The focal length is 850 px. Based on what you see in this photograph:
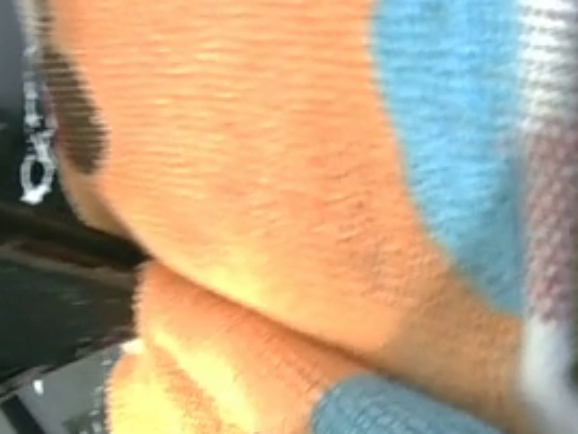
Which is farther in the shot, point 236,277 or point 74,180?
point 74,180

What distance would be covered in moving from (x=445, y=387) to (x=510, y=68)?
0.04 metres

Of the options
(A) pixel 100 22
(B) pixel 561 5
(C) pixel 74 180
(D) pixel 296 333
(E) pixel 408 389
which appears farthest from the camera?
(C) pixel 74 180

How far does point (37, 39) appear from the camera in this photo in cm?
15.8

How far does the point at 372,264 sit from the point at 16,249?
7.6 cm

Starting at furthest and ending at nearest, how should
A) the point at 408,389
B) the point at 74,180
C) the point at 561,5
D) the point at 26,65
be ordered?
1. the point at 26,65
2. the point at 74,180
3. the point at 408,389
4. the point at 561,5

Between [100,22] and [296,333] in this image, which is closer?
[296,333]

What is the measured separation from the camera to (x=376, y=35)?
9.5 centimetres

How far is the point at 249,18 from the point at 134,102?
33 mm

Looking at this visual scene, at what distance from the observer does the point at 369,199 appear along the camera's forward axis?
0.10 m

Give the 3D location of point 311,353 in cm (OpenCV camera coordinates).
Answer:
(0.3, 1.8, 11.3)

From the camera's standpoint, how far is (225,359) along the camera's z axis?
12.9 centimetres

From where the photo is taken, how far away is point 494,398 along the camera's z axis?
0.288 ft

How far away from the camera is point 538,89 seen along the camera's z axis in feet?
0.26

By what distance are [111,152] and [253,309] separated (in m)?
0.04

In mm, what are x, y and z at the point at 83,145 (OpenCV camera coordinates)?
(-37, -13, 158)

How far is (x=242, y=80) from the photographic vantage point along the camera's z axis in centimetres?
11.7

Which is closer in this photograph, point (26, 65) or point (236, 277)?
point (236, 277)

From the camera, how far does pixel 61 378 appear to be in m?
0.27

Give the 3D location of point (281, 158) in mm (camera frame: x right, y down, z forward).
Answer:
(-1, -7, 113)

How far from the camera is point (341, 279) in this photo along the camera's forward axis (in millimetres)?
106
